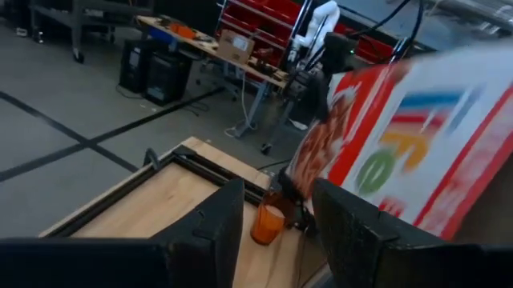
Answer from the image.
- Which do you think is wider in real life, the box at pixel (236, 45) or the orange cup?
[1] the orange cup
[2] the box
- [2]
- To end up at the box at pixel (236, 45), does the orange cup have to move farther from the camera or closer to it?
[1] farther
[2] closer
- [1]
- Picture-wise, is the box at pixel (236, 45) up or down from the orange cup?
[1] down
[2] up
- [2]
